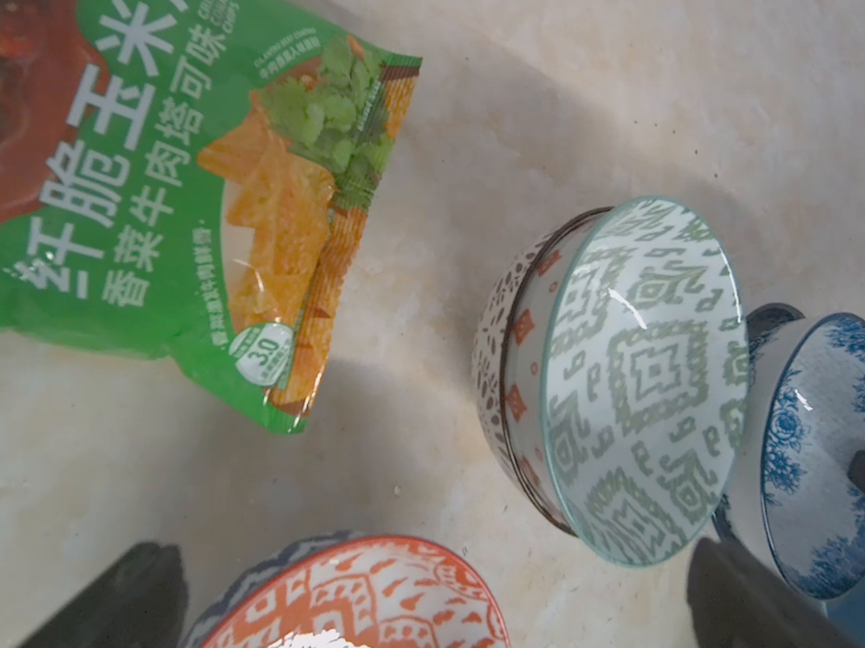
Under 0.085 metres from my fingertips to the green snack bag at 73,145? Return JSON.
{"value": false}
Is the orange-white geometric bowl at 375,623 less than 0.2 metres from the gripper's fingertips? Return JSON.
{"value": true}
